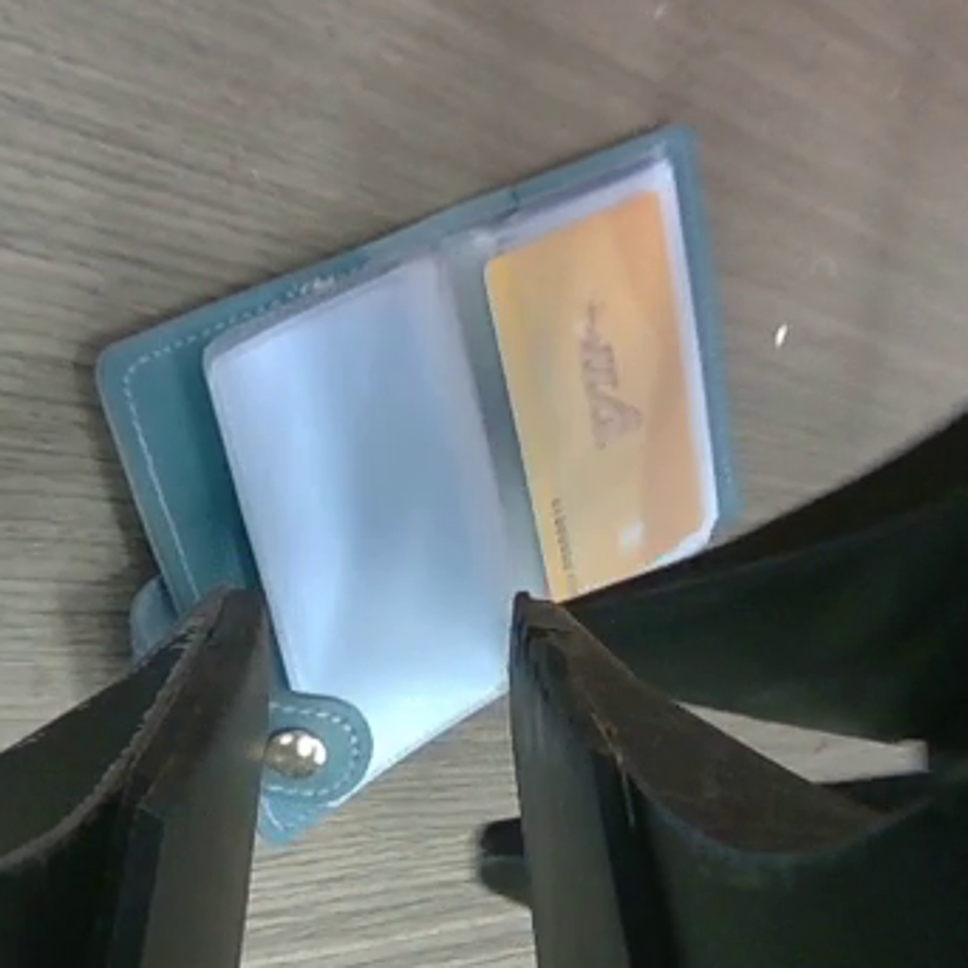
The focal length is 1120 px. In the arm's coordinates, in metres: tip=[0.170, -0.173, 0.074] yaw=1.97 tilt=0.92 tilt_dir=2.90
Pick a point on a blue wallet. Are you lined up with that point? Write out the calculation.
Blue wallet: at (171, 437)
Going straight down, the gripper lands at: (189, 553)
Gap right in the picture ≈ -0.003 m
Gap up in the picture ≈ 0.021 m
Picture right, in the arm's axes = (cos(yaw), sin(yaw)) = (cos(1.97), sin(1.97)) = (-0.389, 0.921)
Picture up, in the arm's axes = (-sin(yaw), cos(yaw)) = (-0.921, -0.389)
Move = gap right · picture right + gap up · picture up = -0.003 · (-0.389, 0.921) + 0.021 · (-0.921, -0.389) = (-0.018, -0.011) m
Goal = tip + move = (0.170, -0.173) + (-0.018, -0.011) = (0.152, -0.184) m
Distance to move = √((-0.018)² + (-0.011)²) = 0.021 m
Lined up (within 0.02 m)? 0.021 ≥ 0.02, so no
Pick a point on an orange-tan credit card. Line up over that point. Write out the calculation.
Orange-tan credit card: at (581, 301)
Going straight down, the gripper lands at: (189, 553)
Gap right in the picture ≈ 0.092 m
Gap up in the picture ≈ 0.043 m
Picture right, in the arm's axes = (cos(yaw), sin(yaw)) = (cos(1.97), sin(1.97)) = (-0.389, 0.921)
Picture up, in the arm's axes = (-sin(yaw), cos(yaw)) = (-0.921, -0.389)
Move = gap right · picture right + gap up · picture up = 0.092 · (-0.389, 0.921) + 0.043 · (-0.921, -0.389) = (-0.075, 0.068) m
Goal = tip + move = (0.170, -0.173) + (-0.075, 0.068) = (0.095, -0.105) m
Distance to move = √((-0.075)² + 0.068²) = 0.101 m
Lined up before moving (within 0.02 m)? 0.101 ≥ 0.02, so no
